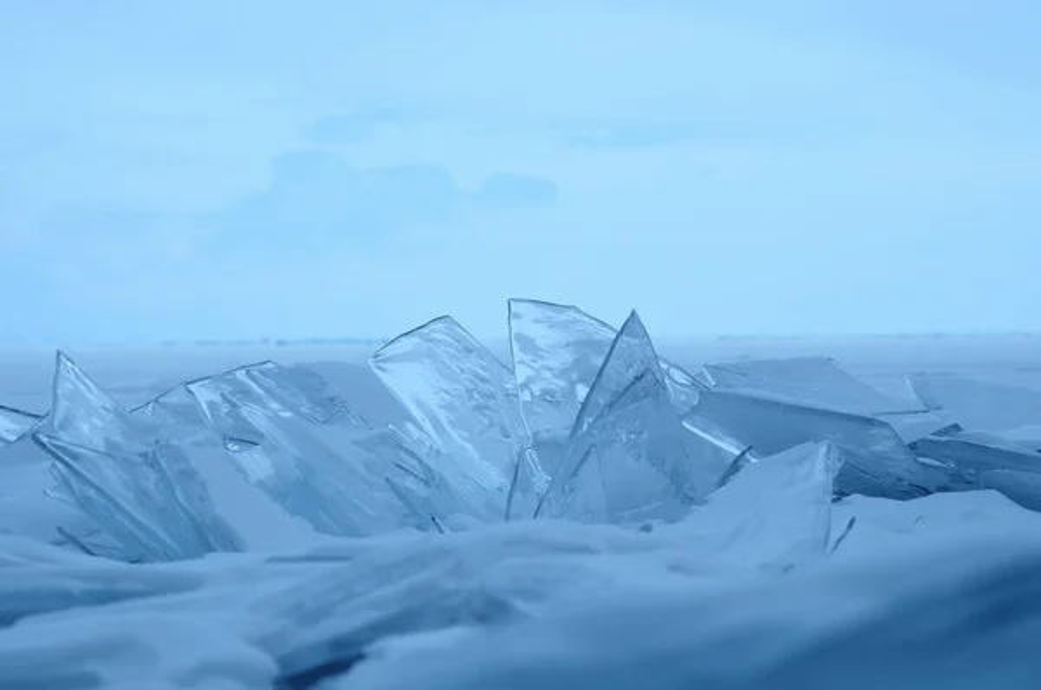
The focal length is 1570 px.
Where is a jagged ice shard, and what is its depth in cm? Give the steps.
Position in the image: (830, 425)
Endpoints: (700, 399), (944, 481)
Span in the image = √((944 - 700)² + (481 - 399)²) = 257 px
Actual span ≈ 65.0 cm
Distance from the camera = focal length × actual span / span in the image = 1570 × 65.0 / 257 = 397.1 cm
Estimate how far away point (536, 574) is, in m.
3.030
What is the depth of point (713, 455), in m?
3.971
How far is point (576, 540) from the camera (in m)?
3.198
